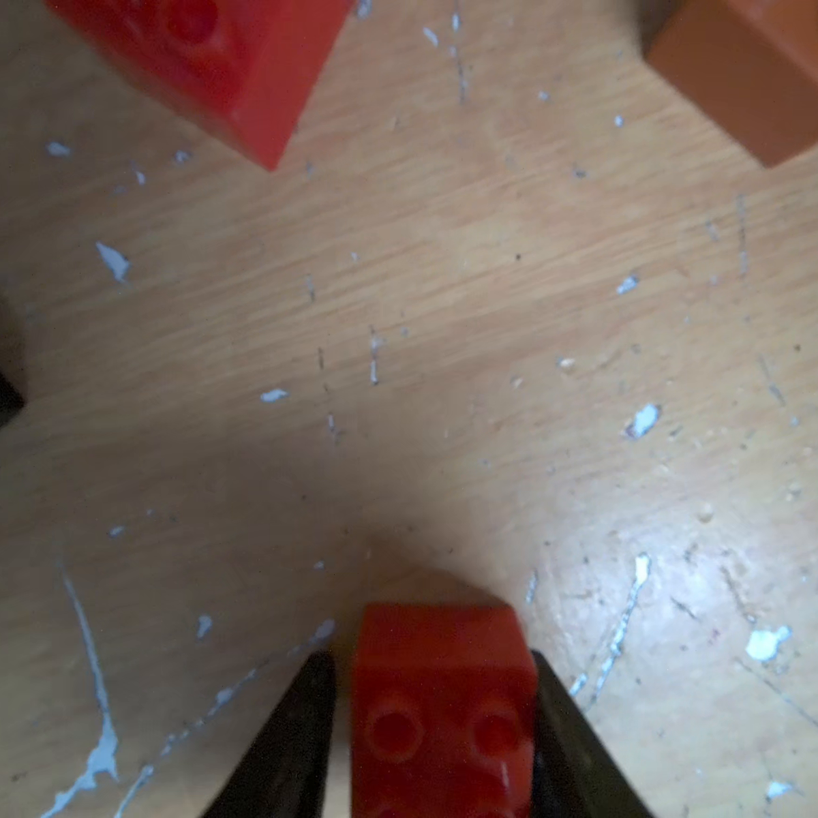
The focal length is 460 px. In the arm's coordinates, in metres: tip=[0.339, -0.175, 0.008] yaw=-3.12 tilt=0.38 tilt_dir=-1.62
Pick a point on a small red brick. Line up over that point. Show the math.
Small red brick: pixel (444, 714)
Where the gripper would land: (417, 674)
Offset right in the image: about 0.003 m
Offset up in the image: about 0.005 m (measured parallel to the ground, though from here the point appears below the landing spot)
Image right, in the arm's axes = (cos(yaw), sin(yaw)) = (cos(-3.12), sin(-3.12)) = (-1.000, -0.022)
Image up, in the arm's axes = (-sin(yaw), cos(yaw)) = (0.022, -1.000)
Move = offset right * image right + offset up * image up = 0.003 * (-1.000, -0.022) + 0.005 * (0.022, -1.000) = (-0.003, -0.005) m
Goal = tip + move = (0.339, -0.175) + (-0.003, -0.005) = (0.336, -0.180) m
Distance to move = sqrt((-0.003)^2 + (-0.005)^2) = 0.006 m
Lined up already (within 0.02 m)? 0.006 < 0.02, so yes
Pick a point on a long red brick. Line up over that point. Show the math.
Long red brick: pixel (214, 56)
Where the gripper would land: (417, 674)
Offset right in the image: about -0.029 m
Offset up in the image: about 0.099 m
Image right, in the arm's axes = (cos(yaw), sin(yaw)) = (cos(-3.12), sin(-3.12)) = (-1.000, -0.022)
Image up, in the arm's axes = (-sin(yaw), cos(yaw)) = (0.022, -1.000)
Move = offset right * image right + offset up * image up = -0.029 * (-1.000, -0.022) + 0.099 * (0.022, -1.000) = (0.031, -0.098) m
Goal = tip + move = (0.339, -0.175) + (0.031, -0.098) = (0.370, -0.273) m
Distance to move = sqrt(0.031^2 + (-0.098)^2) = 0.103 m
Lined up already (within 0.02 m)? 0.103 >= 0.02, so no
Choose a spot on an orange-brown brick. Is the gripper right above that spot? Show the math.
Orange-brown brick: pixel (773, 77)
Where the gripper would land: (417, 674)
Offset right in the image: about 0.055 m
Offset up in the image: about 0.101 m
Image right, in the arm's axes = (cos(yaw), sin(yaw)) = (cos(-3.12), sin(-3.12)) = (-1.000, -0.022)
Image up, in the arm's axes = (-sin(yaw), cos(yaw)) = (0.022, -1.000)
Move = offset right * image right + offset up * image up = 0.055 * (-1.000, -0.022) + 0.101 * (0.022, -1.000) = (-0.053, -0.102) m
Goal = tip + move = (0.339, -0.175) + (-0.053, -0.102) = (0.286, -0.277) m
Distance to move = sqrt((-0.053)^2 + (-0.102)^2) = 0.115 m
Lined up (within 0.02 m)? 0.115 >= 0.02, so no
